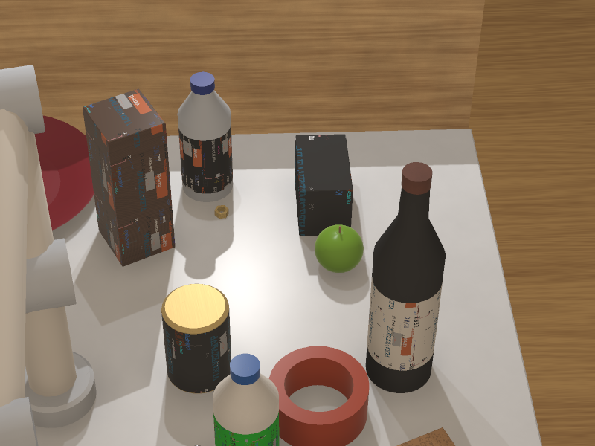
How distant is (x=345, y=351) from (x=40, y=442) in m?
0.362

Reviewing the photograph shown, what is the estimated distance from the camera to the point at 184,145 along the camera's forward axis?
1.657m

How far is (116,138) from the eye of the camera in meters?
1.488

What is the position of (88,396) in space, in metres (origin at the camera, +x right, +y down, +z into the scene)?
(-0.231, 0.191, 1.441)

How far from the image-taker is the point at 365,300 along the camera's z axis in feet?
5.202

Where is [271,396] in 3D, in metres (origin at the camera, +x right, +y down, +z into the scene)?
(-0.026, 0.175, 1.316)

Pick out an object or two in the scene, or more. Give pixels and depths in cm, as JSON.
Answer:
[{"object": "box", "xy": [322, 183], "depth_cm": 162.2}]

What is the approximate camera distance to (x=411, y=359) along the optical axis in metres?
1.443

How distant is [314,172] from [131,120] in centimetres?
25.3

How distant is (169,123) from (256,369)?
2.198 ft

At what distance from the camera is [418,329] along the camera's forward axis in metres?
1.411

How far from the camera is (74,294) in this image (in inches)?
52.02

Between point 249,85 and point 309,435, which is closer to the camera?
point 309,435

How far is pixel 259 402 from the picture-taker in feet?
4.274

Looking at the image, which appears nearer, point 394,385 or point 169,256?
point 394,385

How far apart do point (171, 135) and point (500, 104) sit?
1.612m

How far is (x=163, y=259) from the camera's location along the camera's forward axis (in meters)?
1.633

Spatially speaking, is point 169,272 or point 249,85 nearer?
point 169,272
